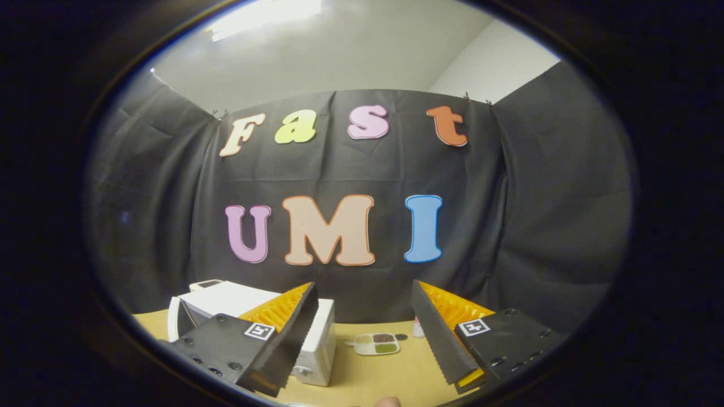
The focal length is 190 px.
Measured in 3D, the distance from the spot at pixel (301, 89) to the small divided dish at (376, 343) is 2218 mm.
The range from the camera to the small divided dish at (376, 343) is 464 mm.
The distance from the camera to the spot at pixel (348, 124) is 729 mm.
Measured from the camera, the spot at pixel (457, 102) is 723 mm away.
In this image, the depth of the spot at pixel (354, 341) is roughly 477 mm.
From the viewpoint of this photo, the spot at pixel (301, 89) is 1382 mm away.
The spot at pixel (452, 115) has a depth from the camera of 707 mm.
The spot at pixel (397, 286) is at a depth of 645 mm.
